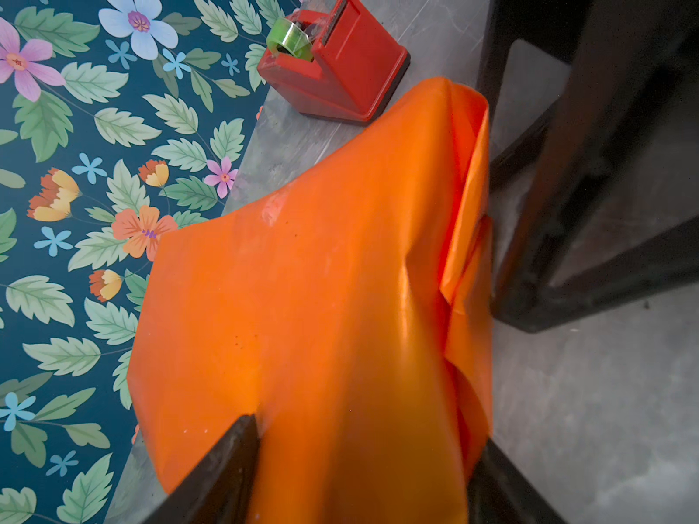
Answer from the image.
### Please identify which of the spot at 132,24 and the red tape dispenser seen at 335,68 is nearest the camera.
The red tape dispenser seen at 335,68.

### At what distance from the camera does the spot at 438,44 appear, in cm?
Approximately 22.3 cm.

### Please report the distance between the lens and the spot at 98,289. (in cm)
Approximately 39.7 cm.

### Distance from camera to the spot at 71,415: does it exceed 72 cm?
Nope.

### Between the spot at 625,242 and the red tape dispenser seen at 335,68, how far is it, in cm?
Approximately 20.0 cm.

